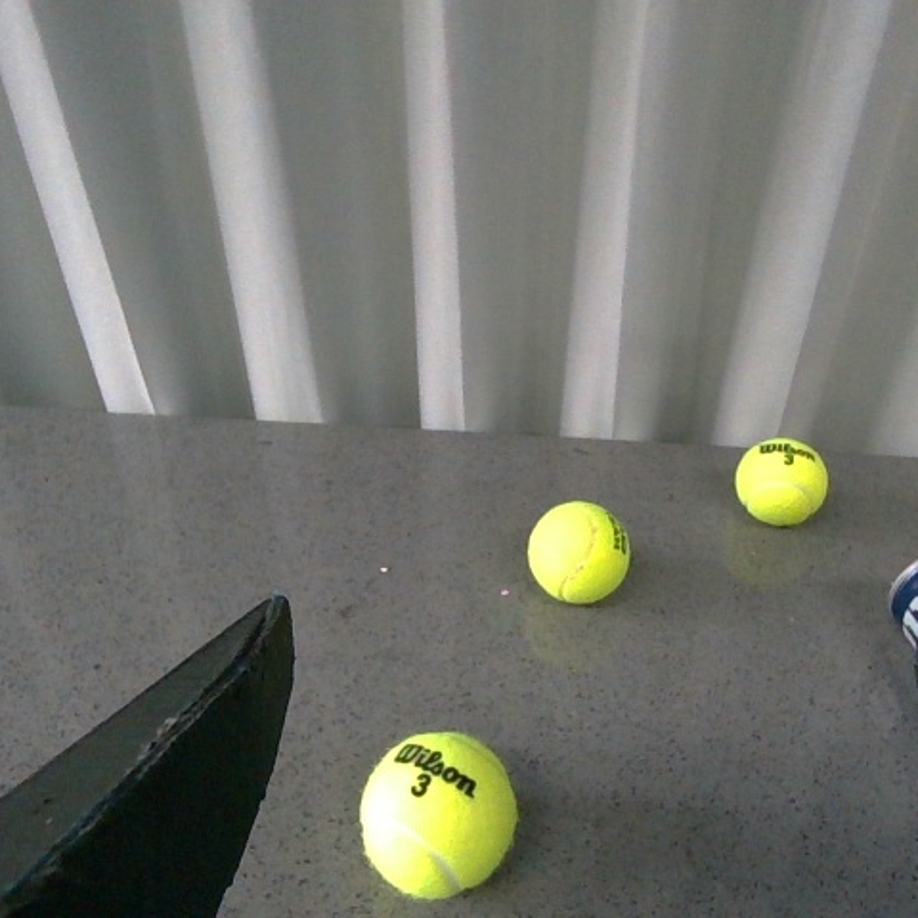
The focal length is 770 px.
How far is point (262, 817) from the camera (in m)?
0.37
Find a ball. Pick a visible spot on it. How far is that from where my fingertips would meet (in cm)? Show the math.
Where the fingertips would meet: at (595, 631), depth ~ 10.2 cm
Ball: at (438, 804), depth ~ 31.3 cm
Forward = object depth - fingertip depth = 31.3 - 10.2 = 21.1 cm
Right of the fingertips ~ -4.6 cm
Down from the fingertips ~ 11.6 cm
Total distance = sqrt(forward**2 + right**2 + down**2) = sqrt(21.1**2 + (-4.6)**2 + 11.6**2) = 24.5 cm
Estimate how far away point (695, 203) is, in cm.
60.7
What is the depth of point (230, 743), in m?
0.08
